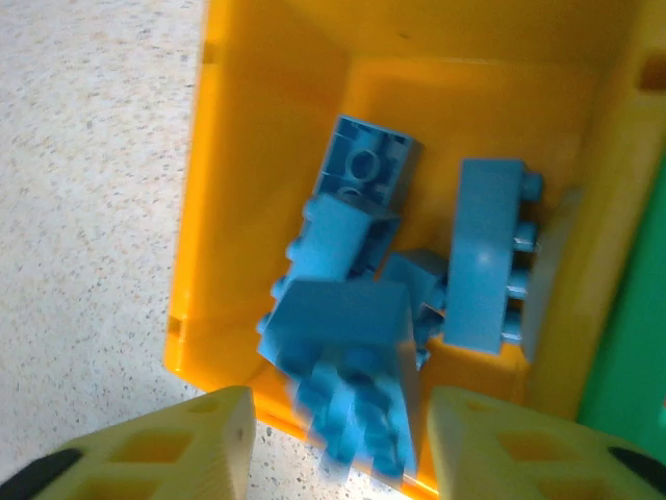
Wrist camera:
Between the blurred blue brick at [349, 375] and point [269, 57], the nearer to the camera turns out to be the blurred blue brick at [349, 375].
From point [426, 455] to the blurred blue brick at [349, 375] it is 0.080m.
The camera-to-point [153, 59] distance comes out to 0.242m.
